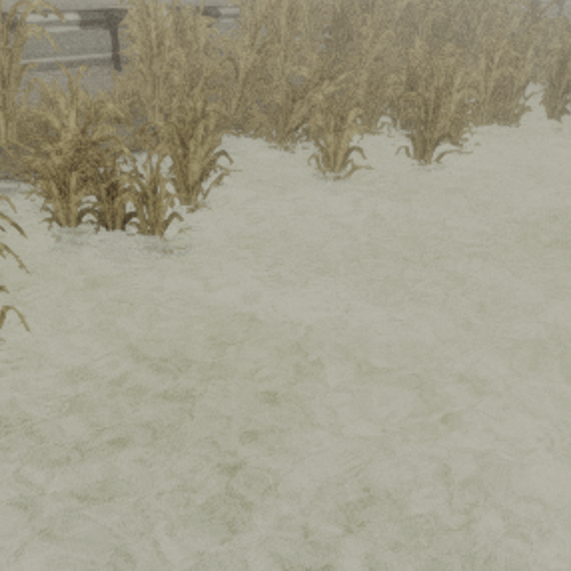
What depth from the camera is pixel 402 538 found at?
4.28 meters

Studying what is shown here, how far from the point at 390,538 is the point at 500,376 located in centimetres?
238

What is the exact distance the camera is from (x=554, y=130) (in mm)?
12771

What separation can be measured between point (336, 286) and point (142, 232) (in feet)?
7.21

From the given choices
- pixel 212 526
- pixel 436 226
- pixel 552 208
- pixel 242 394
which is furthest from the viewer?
pixel 552 208

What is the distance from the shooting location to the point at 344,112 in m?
8.50

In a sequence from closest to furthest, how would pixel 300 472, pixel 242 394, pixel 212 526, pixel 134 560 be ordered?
pixel 134 560, pixel 212 526, pixel 300 472, pixel 242 394

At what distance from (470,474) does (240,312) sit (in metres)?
2.94

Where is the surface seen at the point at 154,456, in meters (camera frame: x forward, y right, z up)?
(4.87, -0.98, -1.33)

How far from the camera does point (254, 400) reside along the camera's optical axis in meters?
5.50

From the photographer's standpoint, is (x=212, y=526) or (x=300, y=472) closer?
(x=212, y=526)

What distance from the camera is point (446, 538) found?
4299mm

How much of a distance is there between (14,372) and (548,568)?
4.57 metres

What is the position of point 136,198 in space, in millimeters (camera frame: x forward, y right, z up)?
(6627, -1457, 822)

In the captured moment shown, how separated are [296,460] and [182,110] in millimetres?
4761

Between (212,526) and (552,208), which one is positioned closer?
(212,526)

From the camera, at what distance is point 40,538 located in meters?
4.17

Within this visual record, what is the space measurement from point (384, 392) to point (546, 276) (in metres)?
3.46

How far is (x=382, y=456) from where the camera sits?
196 inches

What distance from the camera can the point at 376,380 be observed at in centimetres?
585

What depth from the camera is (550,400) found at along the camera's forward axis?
226 inches

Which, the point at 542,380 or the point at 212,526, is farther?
the point at 542,380

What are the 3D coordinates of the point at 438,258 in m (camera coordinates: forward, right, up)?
(8.17, 1.99, 0.30)
